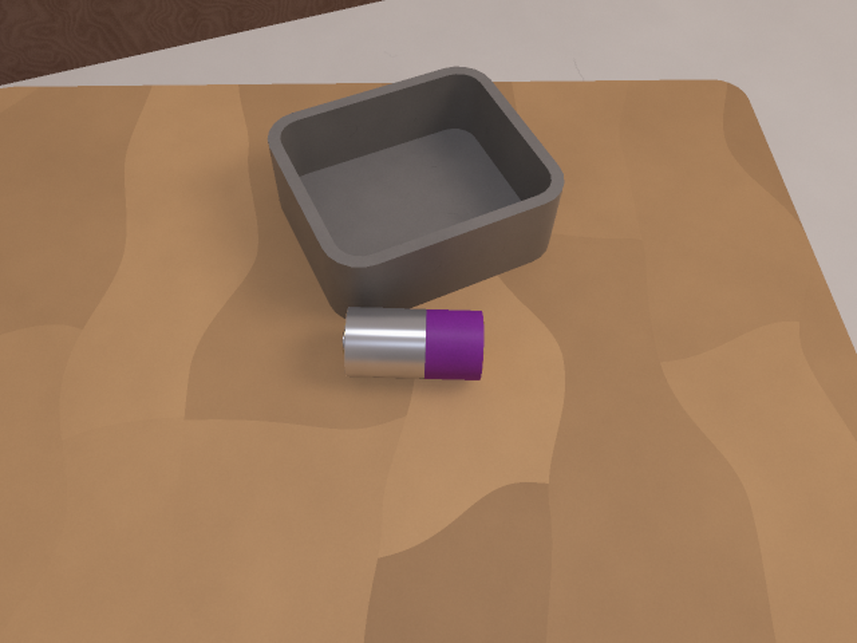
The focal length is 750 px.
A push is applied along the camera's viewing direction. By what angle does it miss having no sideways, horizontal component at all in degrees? 33°
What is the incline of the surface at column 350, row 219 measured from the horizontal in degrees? 0°
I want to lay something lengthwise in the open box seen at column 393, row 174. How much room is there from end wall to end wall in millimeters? 91 mm
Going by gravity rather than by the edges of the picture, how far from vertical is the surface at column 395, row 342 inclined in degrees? 60°
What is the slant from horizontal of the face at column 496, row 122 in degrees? 90°
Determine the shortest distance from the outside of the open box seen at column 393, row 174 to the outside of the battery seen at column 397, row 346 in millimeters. 4 mm
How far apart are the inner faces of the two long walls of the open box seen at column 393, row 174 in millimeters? 77 mm
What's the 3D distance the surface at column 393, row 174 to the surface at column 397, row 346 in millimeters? 103 mm
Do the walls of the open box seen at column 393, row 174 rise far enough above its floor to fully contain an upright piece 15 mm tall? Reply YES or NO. YES
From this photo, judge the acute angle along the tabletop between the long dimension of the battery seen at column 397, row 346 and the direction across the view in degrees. 1°
